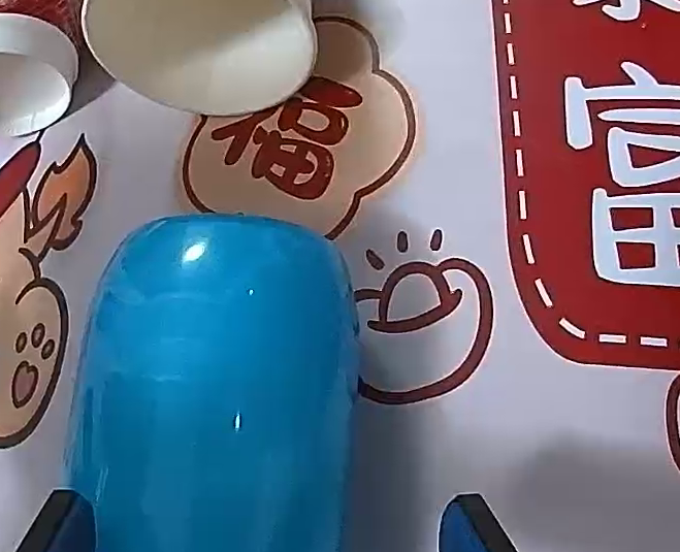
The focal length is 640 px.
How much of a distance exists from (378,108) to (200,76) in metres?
0.061

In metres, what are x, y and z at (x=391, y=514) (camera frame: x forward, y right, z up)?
(0.156, 0.014, -0.061)

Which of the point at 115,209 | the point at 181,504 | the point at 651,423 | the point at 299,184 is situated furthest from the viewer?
the point at 115,209

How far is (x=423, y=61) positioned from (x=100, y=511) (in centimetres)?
16.2

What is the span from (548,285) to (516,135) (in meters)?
0.046

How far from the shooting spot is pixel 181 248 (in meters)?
0.130

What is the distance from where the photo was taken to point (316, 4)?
22.0 centimetres

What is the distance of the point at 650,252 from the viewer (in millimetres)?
156

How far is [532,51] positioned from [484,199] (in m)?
0.055

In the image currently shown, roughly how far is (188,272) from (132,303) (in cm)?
1.4

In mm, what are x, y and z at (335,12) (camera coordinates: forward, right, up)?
(216, 0, 95)

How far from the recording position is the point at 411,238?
17.9 cm

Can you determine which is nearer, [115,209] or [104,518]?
[104,518]

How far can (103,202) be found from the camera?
8.75 inches

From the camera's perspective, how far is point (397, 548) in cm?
15.2

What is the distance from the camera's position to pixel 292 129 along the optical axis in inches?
8.04

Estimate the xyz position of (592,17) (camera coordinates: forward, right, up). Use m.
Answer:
(0.183, 0.083, 0.085)

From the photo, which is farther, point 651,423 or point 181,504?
point 651,423

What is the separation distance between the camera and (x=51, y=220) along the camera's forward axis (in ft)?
0.752

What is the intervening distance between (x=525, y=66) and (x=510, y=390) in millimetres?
99

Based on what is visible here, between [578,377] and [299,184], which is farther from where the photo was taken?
[299,184]

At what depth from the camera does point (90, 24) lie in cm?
17.5

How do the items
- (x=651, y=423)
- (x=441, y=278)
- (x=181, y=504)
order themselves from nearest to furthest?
1. (x=181, y=504)
2. (x=651, y=423)
3. (x=441, y=278)
